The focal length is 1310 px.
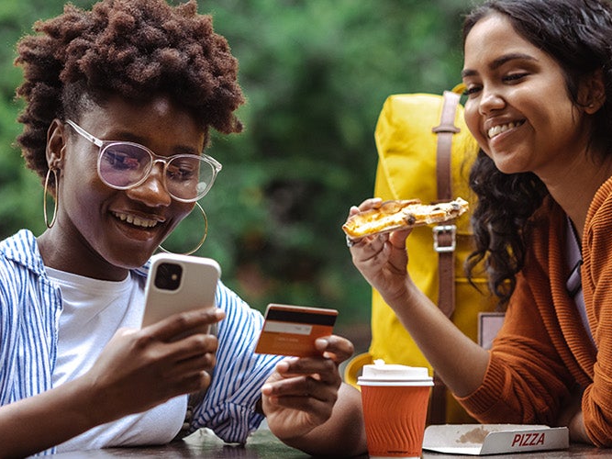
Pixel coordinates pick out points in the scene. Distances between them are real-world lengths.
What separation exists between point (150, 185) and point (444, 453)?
0.73m

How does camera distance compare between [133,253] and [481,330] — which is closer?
[133,253]

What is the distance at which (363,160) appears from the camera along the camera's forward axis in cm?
858

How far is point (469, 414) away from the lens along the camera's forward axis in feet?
9.97

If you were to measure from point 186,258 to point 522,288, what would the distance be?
48.2 inches

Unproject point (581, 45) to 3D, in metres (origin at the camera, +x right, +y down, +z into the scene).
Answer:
(0.56, -0.38, 2.63)

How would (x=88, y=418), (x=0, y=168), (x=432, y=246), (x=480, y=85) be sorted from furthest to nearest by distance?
(x=0, y=168)
(x=432, y=246)
(x=480, y=85)
(x=88, y=418)

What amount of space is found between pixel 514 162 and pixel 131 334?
1062 millimetres

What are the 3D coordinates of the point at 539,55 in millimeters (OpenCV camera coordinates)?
(476, -355, 2635)

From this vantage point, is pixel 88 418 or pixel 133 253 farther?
pixel 133 253

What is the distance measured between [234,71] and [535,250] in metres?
0.82

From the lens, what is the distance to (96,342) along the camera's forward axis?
2405 mm

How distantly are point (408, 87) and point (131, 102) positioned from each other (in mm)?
6360

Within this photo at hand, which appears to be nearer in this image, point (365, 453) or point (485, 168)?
point (365, 453)

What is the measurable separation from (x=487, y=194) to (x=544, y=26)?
0.49 metres

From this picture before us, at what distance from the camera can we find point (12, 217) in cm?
783

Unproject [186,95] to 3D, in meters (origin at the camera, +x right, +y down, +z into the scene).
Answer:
(-0.21, -0.24, 2.37)

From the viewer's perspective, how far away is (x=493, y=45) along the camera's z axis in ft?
8.75

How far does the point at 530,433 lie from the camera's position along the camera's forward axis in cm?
244

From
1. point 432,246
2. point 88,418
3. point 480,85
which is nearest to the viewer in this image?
point 88,418

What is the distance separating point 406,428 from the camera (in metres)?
2.22

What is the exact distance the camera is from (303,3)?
8.83 meters

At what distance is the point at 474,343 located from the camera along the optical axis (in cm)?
285
